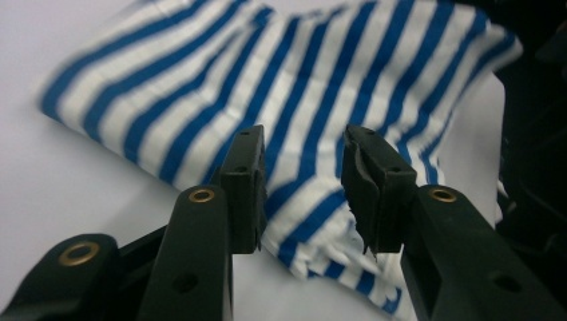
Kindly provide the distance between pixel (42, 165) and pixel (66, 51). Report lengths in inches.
2.5
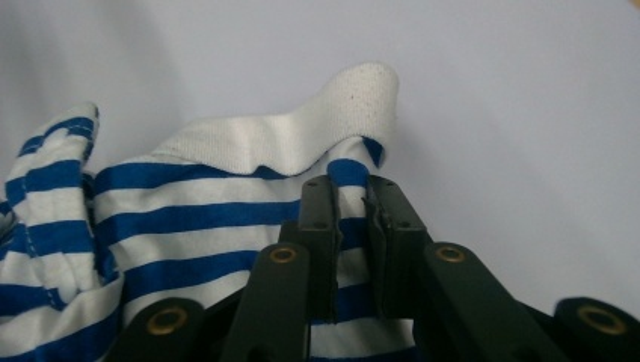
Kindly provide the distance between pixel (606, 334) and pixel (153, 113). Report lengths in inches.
7.0
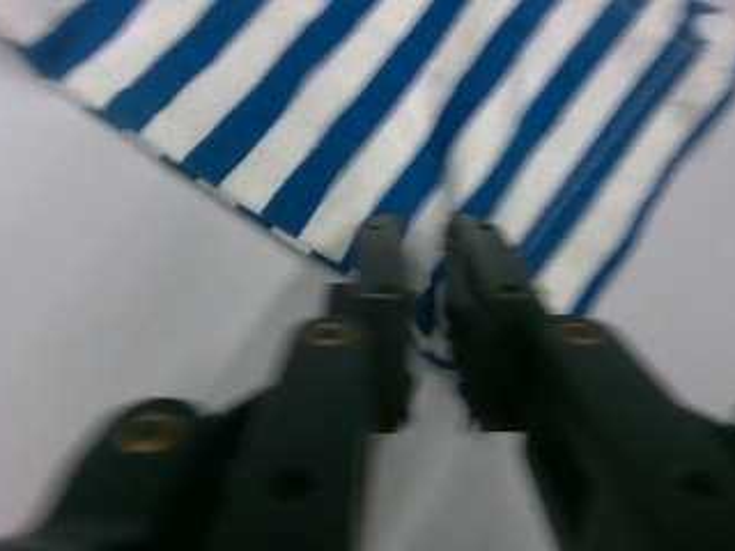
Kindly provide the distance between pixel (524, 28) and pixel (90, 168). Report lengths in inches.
3.9
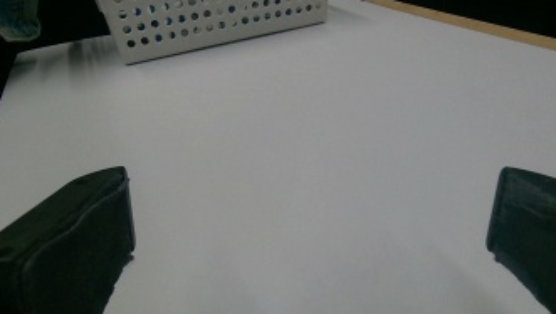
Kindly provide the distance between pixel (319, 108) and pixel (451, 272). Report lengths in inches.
6.4
